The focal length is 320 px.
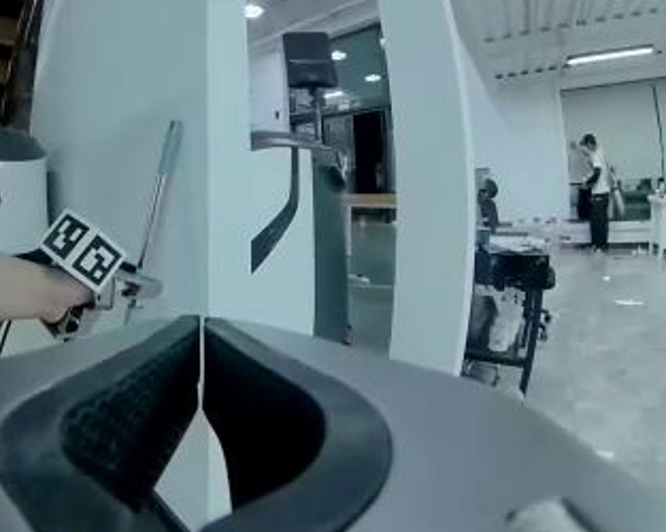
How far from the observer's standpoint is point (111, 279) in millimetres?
347

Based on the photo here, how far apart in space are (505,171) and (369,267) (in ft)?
11.348

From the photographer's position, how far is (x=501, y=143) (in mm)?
5386

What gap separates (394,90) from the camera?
1.076m

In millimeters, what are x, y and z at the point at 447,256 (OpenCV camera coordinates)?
(378, -21, 1139)

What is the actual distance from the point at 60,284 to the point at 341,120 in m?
7.303

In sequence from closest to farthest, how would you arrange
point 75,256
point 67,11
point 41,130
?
point 75,256 < point 67,11 < point 41,130

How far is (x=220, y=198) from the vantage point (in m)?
0.455

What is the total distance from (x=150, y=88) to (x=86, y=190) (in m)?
0.417

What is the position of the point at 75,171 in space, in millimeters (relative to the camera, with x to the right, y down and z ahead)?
(-747, -242, 717)

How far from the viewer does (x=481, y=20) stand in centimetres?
299.5

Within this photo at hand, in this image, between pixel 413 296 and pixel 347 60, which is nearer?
pixel 413 296

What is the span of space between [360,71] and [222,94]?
7.159 meters

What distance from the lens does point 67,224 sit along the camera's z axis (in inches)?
11.79

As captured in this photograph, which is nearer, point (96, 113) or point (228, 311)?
point (228, 311)

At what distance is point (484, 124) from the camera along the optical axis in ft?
17.936

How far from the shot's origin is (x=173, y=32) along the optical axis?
40.5 centimetres

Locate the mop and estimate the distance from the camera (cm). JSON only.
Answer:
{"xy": [156, 184], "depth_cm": 44.5}
